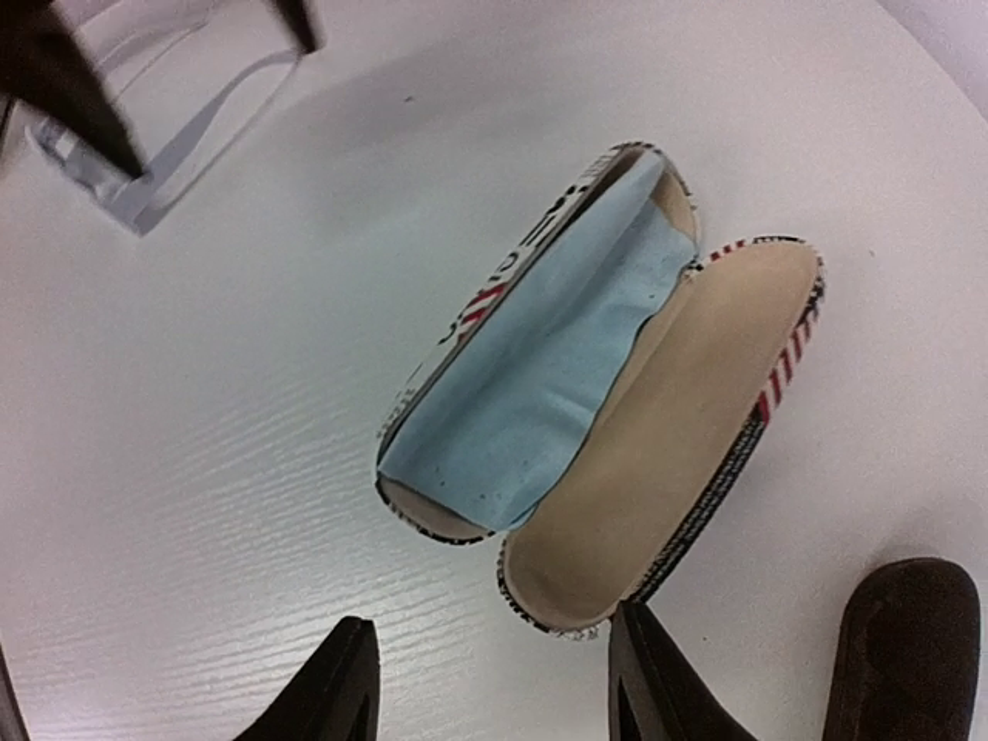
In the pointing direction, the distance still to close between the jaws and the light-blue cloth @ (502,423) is 3.6 inches.
